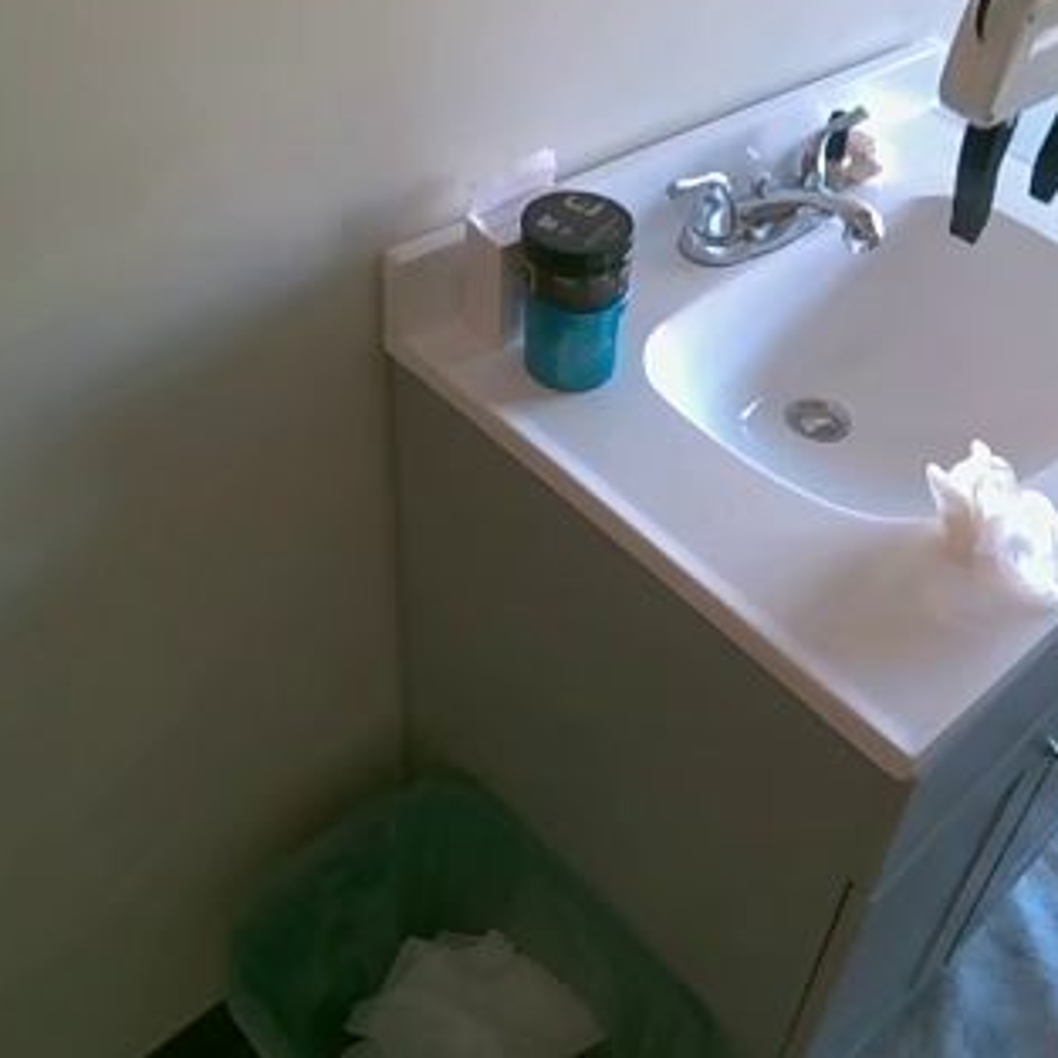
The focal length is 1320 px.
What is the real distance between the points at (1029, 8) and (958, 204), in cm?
14.9
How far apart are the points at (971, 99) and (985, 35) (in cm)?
3.5
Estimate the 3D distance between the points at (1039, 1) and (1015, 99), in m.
0.058
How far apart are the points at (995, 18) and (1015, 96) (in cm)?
5.2
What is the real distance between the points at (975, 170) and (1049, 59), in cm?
8.0
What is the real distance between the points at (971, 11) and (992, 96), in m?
0.045
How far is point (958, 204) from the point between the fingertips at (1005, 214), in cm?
5.6
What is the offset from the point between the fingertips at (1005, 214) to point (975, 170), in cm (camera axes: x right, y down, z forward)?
-3.3, -1.5, -6.7
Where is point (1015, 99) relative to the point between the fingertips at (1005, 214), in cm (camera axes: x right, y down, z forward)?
-2.1, -4.3, -12.3
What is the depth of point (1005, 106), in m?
0.728
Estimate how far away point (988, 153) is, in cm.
77.3
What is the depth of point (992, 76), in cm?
70.4
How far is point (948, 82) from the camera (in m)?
0.723
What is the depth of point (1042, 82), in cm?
74.6
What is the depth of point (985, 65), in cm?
70.4
